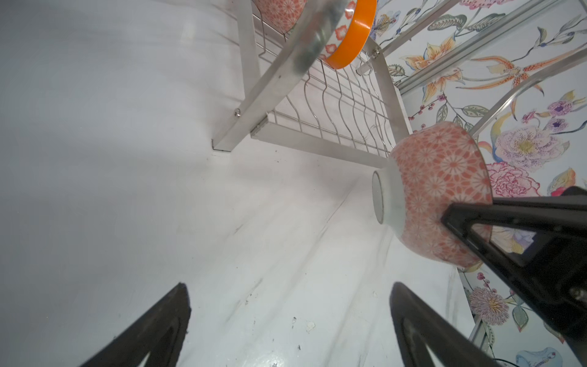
How far is the fingertip position from the pink-patterned bowl seen at <435, 172>?
=> approx. 12.9 cm
